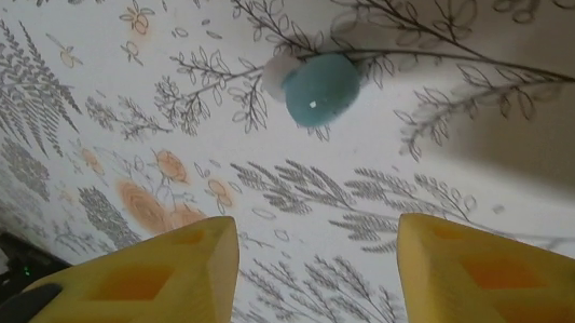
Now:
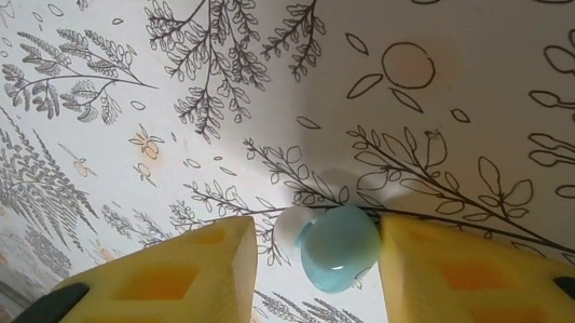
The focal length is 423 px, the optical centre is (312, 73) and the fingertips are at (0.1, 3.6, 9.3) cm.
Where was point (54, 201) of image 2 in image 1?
[36, 103]
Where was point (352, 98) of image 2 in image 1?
out of view
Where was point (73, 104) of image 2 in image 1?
out of view
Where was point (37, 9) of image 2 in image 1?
out of view
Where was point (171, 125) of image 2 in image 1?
out of view
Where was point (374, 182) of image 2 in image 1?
[346, 22]
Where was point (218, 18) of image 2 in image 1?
out of view
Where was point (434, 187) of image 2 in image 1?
[396, 19]
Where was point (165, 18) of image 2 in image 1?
out of view
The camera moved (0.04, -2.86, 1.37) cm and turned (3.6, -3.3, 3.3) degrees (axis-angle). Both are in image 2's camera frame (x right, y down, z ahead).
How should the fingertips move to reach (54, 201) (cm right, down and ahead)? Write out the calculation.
Same point in image 1: (36, 103)
Lens distortion: small
Corrected for the turn = (36, 103) rotated by (-3.6, 3.3, -3.3) degrees = (70, 143)
Parallax in y = 143 − 201 = -58 px
Pixels from centre = 143 − 73 = 70 px
Depth = (focal length × move down − pixels from centre × move ahead) ÷ parallax = (423 × (-2.86) − 70 × 1.37) ÷ (-58) = (-1209.78 − 95.9) ÷ (-58) = -1305.68 ÷ (-58) = 22.5 cm
Right of the camera ≈ -13.9 cm
Down from the camera ≈ 6.9 cm
Offset = (right, down, depth) − fingertips = (-13.9, 6.9, 22.5) − (0.1, 3.6, 9.3) = (-14.0, 3.3, 13.2) cm
Would the fingertips close on that exact spot? no
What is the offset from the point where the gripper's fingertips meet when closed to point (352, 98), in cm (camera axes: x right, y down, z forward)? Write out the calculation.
Same point in image 1: out of view, so can't triangulate
Estimated depth ≈ 7.9 cm
Right of the camera = (x − centre x) × depth ÷ focal length = (352 − 312) × 7.9 ÷ 423 = 0.7 cm
Down from the camera = (y − centre y) × depth ÷ focal length = (98 − 73) × 7.9 ÷ 423 = 0.5 cm
Offset = (right, down, depth) − fingertips = (0.7, 0.5, 7.9) − (0.1, 3.6, 9.3) = (0.6, -3.1, -1.4) cm
Would the fingertips close on that exact spot? no
